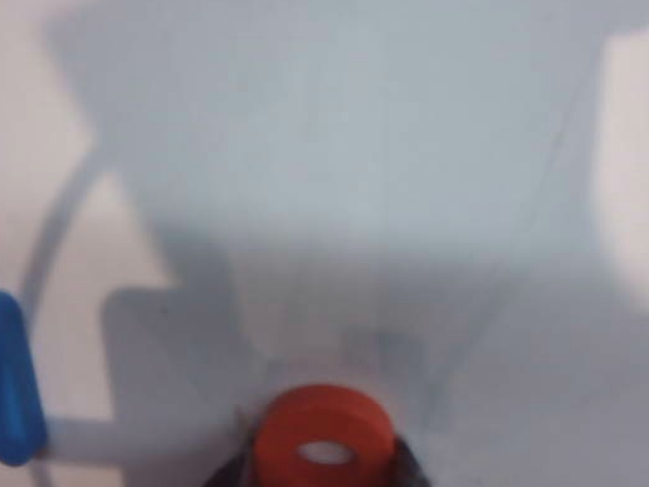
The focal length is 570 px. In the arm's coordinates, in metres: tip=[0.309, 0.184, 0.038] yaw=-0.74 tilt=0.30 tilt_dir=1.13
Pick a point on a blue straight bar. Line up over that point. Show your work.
Blue straight bar: at (5, 375)
Going straight down, the gripper lands at: (322, 453)
Offset right in the picture ≈ -0.053 m
Offset up in the picture ≈ 0.012 m
Picture right, in the arm's axes = (cos(yaw), sin(yaw)) = (cos(-0.74), sin(-0.74)) = (0.738, -0.674)
Picture up, in the arm's axes = (-sin(yaw), cos(yaw)) = (0.674, 0.738)
Move = offset right × picture right + offset up × picture up = -0.053 × (0.738, -0.674) + 0.012 × (0.674, 0.738) = (-0.031, 0.045) m
New position = tip + move = (0.309, 0.184) + (-0.031, 0.045) = (0.278, 0.229) m
Length of the move = √((-0.031)² + 0.045²) = 0.055 m
Lined up before moving (within 0.02 m)? 0.055 ≥ 0.02, so no
